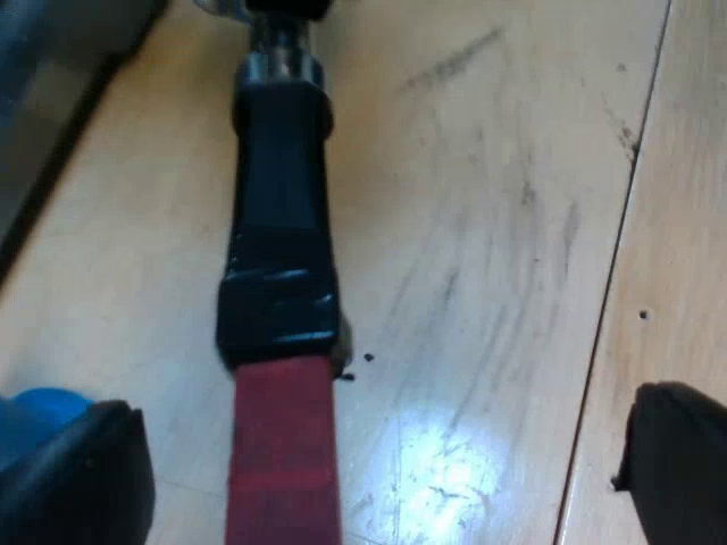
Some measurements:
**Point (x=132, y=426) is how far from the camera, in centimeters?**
It's about 11.2 centimeters away.

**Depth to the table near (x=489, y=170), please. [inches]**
The table near (x=489, y=170) sits about 12.5 inches away.

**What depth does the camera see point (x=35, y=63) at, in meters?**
Roughly 0.282 meters from the viewpoint.

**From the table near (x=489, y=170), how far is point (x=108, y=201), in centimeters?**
Best guess: 17.4 centimeters.

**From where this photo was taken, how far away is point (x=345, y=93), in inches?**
I'd estimate 13.2 inches.

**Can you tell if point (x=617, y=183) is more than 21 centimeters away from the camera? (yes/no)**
Yes.

